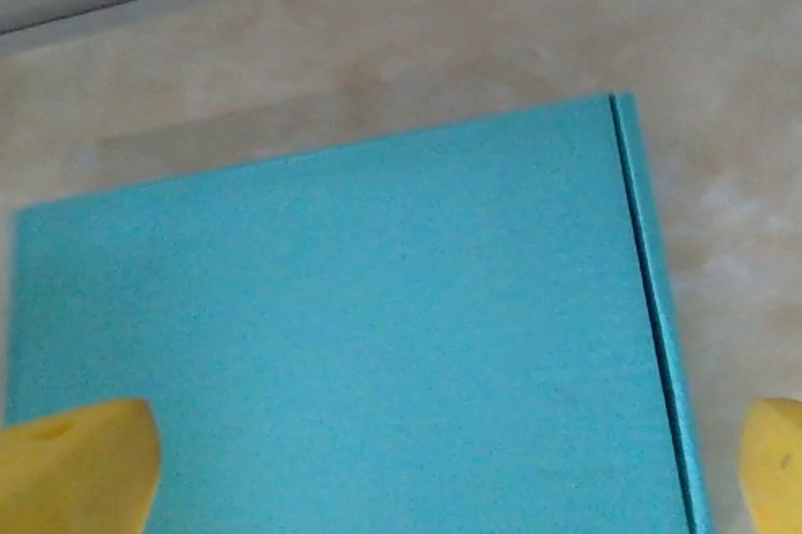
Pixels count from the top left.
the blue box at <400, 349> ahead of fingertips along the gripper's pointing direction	6.5 centimetres.
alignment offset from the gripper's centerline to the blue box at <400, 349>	Left by 1.2 centimetres, down by 3.8 centimetres.
